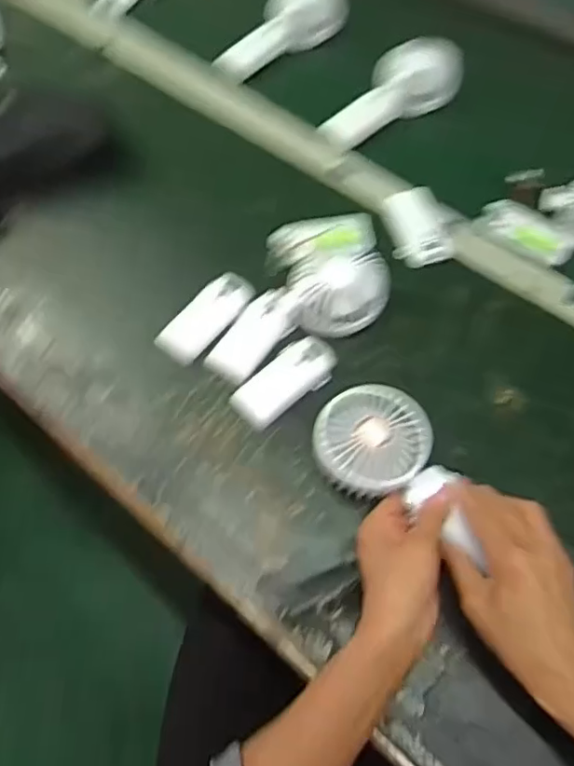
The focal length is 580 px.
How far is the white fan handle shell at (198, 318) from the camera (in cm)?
56.4
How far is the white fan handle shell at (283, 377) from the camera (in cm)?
52.8
